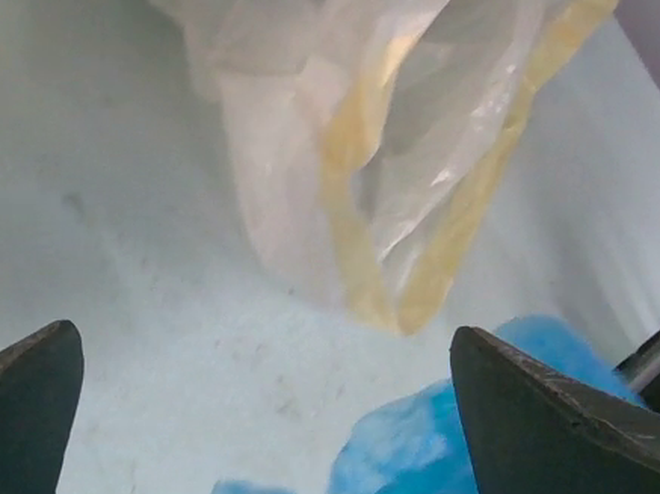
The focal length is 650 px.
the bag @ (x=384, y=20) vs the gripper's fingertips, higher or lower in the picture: higher
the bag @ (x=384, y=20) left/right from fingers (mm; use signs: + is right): 59
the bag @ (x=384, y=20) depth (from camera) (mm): 321
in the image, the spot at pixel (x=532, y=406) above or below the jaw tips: below
